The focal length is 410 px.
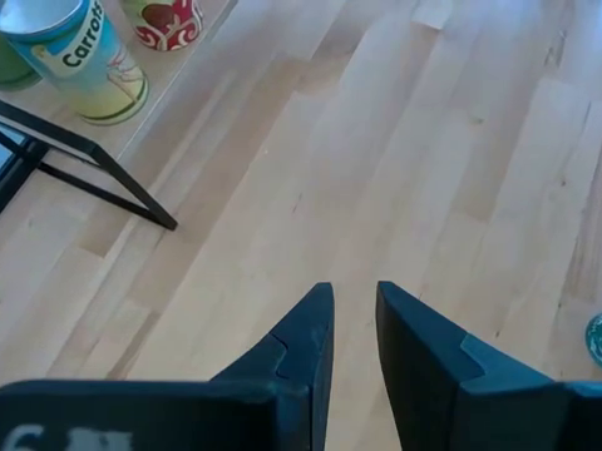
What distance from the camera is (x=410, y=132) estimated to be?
498 mm

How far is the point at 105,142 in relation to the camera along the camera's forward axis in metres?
0.340

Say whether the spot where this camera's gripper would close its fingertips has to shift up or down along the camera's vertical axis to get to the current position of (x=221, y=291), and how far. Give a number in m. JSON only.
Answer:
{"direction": "down", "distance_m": 0.051}

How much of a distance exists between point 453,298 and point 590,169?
0.235 metres

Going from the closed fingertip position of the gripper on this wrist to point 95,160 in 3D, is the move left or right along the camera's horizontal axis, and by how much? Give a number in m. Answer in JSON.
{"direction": "left", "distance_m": 0.169}

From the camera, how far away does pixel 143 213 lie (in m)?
0.476

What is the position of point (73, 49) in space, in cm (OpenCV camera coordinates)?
(-15.2, -11.8, 27.5)

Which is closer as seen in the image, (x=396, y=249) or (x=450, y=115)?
(x=396, y=249)

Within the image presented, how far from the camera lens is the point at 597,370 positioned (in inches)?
15.49

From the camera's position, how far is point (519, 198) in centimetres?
46.0

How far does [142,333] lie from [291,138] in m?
0.281

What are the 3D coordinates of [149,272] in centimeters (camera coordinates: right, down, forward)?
(-16.7, 5.2, 45.3)

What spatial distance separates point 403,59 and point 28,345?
1.831ft

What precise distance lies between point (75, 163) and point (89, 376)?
25.3 centimetres

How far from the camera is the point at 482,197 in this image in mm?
463

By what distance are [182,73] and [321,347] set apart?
1.162 ft

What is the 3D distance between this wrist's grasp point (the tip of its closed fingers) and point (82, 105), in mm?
307

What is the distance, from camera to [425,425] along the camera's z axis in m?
0.069

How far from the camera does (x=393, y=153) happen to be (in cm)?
48.9

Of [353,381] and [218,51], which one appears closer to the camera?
[353,381]

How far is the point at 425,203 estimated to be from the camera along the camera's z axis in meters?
0.464

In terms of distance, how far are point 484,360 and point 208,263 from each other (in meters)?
0.412

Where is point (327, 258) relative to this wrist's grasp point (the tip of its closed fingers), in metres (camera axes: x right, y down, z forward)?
(0.017, 0.016, 0.339)

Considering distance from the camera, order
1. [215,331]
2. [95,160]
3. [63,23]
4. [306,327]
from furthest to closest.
[215,331], [95,160], [63,23], [306,327]

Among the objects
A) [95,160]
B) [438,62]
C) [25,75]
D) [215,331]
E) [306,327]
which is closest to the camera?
[306,327]

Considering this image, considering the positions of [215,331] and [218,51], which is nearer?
[215,331]

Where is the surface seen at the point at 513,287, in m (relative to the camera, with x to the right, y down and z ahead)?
(0.228, 0.067, 0.426)
